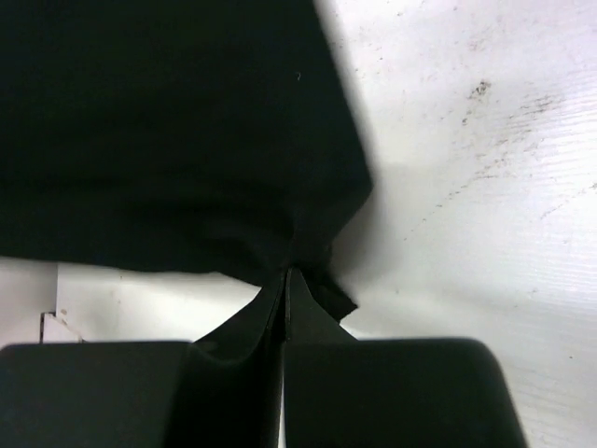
If you stretched a string from the point at <266, 157> straight to the point at <195, 77>, how long would it be, in millimetres? Reply in plain English.
A string stretched from the point at <266, 157> to the point at <195, 77> would measure 91 mm.
How much deeper does the point at <319, 51> sit in the image than the point at <516, 249>, in millimetres? Reply in plain English.
Measured from the camera, the point at <319, 51> sits behind the point at <516, 249> by 67 mm.
What's the z-distance of the point at <372, 231> from the camera, in millimetres? Reply in plain English.
In camera coordinates, the point at <372, 231> has a depth of 241 mm.
Say the depth of the point at <536, 395>. Measure in millimetres. Reply in plain English.
Relative to the camera, the point at <536, 395> sits at a depth of 177 mm.
Is it the case that the point at <266, 157> lies farther from the camera than the point at <419, 29>? Yes or no?
Yes.
